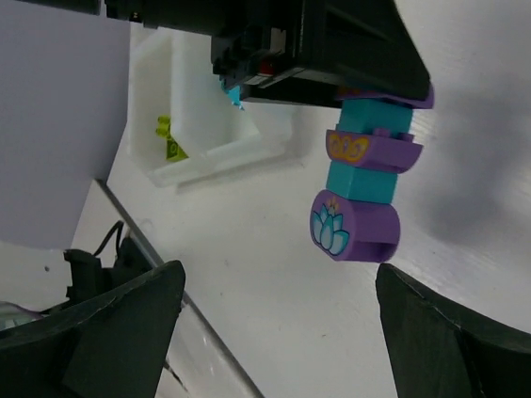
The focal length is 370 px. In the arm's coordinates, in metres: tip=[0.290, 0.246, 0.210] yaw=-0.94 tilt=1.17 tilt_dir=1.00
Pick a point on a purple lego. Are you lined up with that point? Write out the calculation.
Purple lego: pixel (356, 230)
Going straight down, the gripper lands at: (445, 276)
Gap right in the image ≈ -0.007 m
Gap up in the image ≈ 0.025 m
Image right, in the arm's axes = (cos(yaw), sin(yaw)) = (cos(-0.94), sin(-0.94)) = (0.590, -0.808)
Image up, in the arm's axes = (-sin(yaw), cos(yaw)) = (0.808, 0.590)
Move = gap right × image right + gap up × image up = -0.007 × (0.590, -0.808) + 0.025 × (0.808, 0.590) = (0.016, 0.020) m
Target = tip + move = (0.290, 0.246) + (0.016, 0.020) = (0.306, 0.266) m
Length of the move = √(0.016² + 0.020²) = 0.026 m
Lined up (within 0.02 m)? 0.026 ≥ 0.02, so no
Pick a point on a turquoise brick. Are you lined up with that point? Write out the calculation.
Turquoise brick: pixel (354, 183)
Going straight down, the gripper lands at: (445, 276)
Gap right in the image ≈ -0.007 m
Gap up in the image ≈ 0.052 m
Image right, in the arm's axes = (cos(yaw), sin(yaw)) = (cos(-0.94), sin(-0.94)) = (0.590, -0.808)
Image up, in the arm's axes = (-sin(yaw), cos(yaw)) = (0.808, 0.590)
Move = gap right × image right + gap up × image up = -0.007 × (0.590, -0.808) + 0.052 × (0.808, 0.590) = (0.038, 0.036) m
Target = tip + move = (0.290, 0.246) + (0.038, 0.036) = (0.328, 0.282) m
Length of the move = √(0.038² + 0.036²) = 0.052 m
Lined up (within 0.02 m)? 0.052 ≥ 0.02, so no
